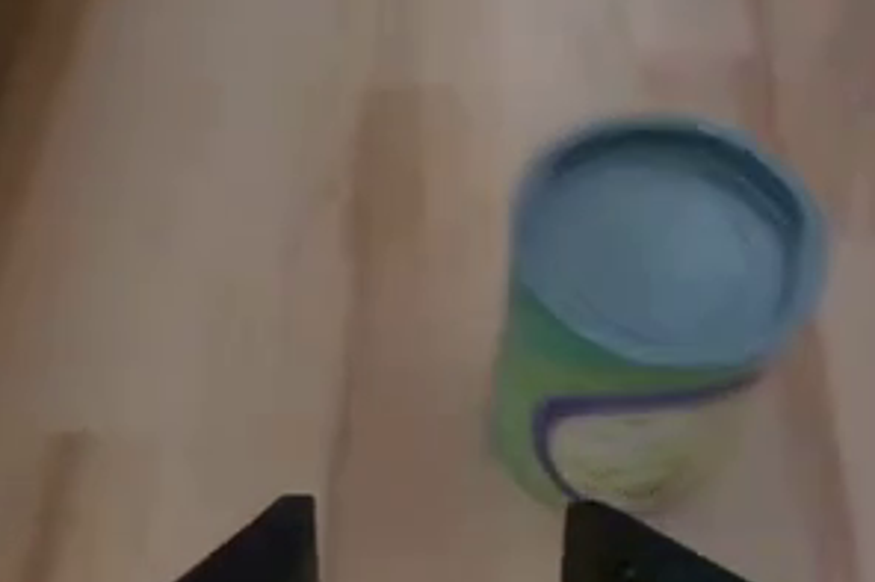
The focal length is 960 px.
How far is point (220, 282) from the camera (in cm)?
30.3
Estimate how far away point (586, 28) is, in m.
0.35
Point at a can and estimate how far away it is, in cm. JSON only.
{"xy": [666, 226], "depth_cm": 21.0}
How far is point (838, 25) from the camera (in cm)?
34.2
